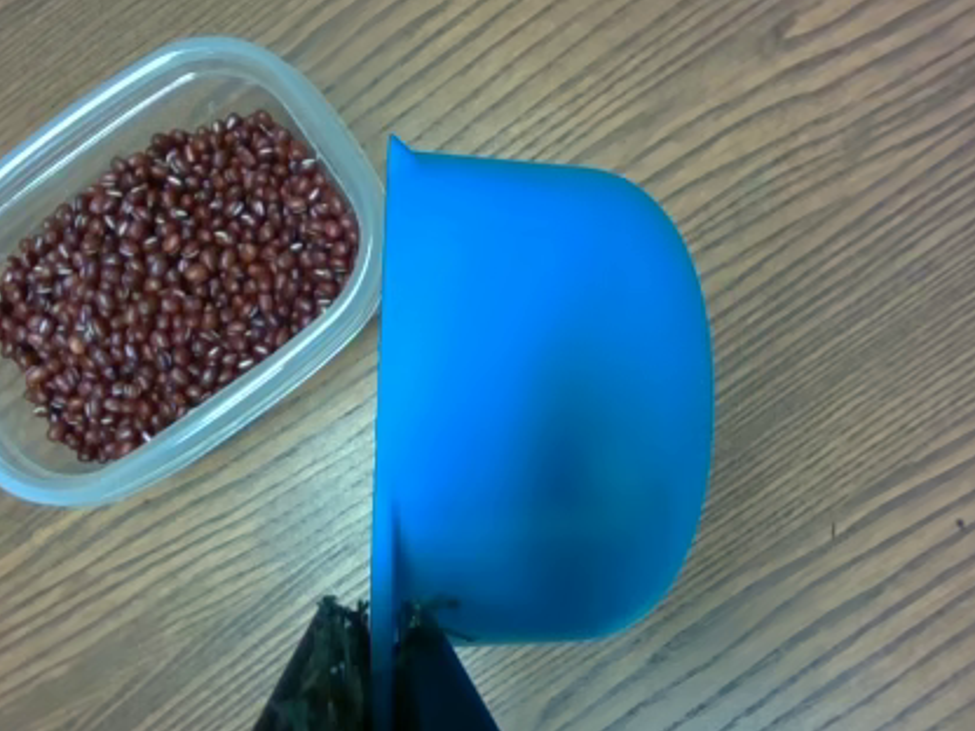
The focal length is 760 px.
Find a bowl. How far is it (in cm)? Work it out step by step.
Pixel: (205, 78)
Opposite edges: (40, 131), (251, 421)
Size in the image = √((251 − 40)² + (421 − 131)²) = 359 px
Physical size ≈ 12.0 cm
Distance from the camera = focal length × physical size ÷ size in the image = 760 × 12.0 ÷ 359 = 25.4 cm
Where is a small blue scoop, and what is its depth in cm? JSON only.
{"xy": [544, 432], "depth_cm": 9.6}
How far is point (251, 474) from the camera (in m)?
0.309
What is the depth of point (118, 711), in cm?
30.9
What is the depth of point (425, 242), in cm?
9.9
